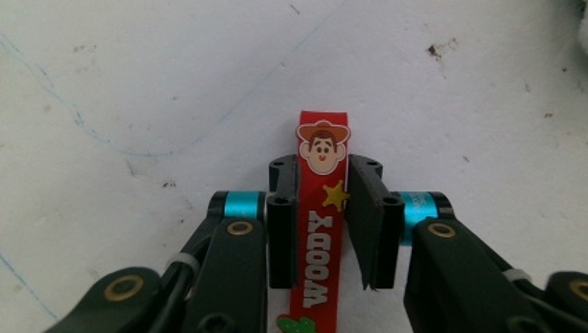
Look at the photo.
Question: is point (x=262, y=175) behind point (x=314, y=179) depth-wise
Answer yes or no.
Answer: yes

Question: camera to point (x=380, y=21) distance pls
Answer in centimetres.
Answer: 12.0

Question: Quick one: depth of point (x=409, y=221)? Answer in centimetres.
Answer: 7.5

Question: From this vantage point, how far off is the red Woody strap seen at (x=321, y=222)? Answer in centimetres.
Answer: 8.6

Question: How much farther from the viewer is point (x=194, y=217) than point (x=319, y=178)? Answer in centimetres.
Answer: 2.4

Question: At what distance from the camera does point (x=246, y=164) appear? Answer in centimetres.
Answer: 11.3

